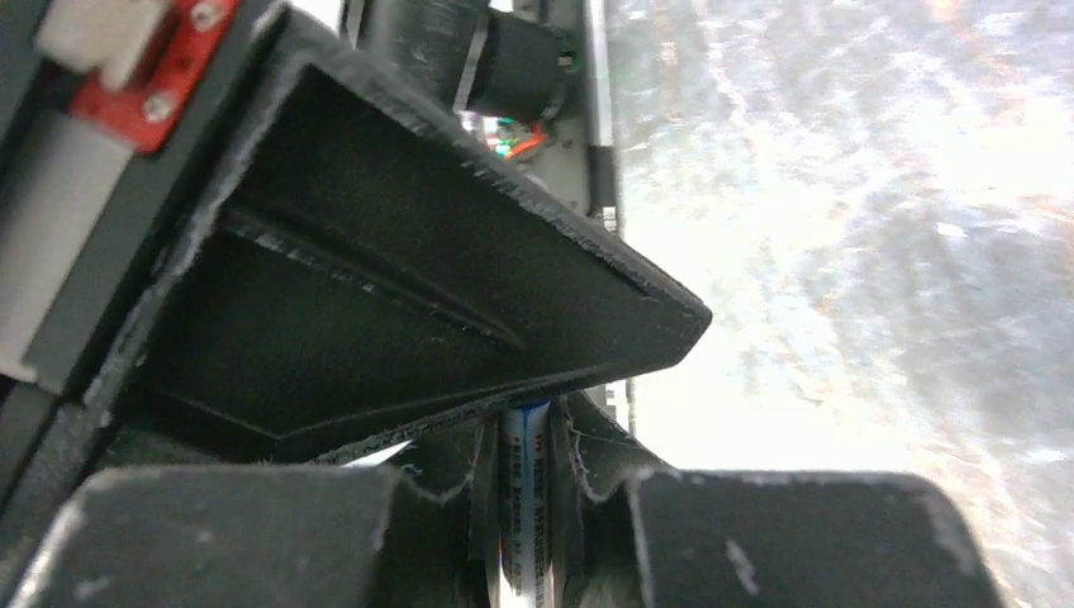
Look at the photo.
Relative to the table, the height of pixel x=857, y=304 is 0 mm.
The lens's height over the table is 238 mm.
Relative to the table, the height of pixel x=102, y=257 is 238 mm.
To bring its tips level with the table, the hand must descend 147 mm.
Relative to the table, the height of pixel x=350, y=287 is 211 mm.
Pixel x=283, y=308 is 219 mm above the table.
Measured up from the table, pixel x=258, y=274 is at 222 mm.
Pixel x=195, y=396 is 228 mm above the table.
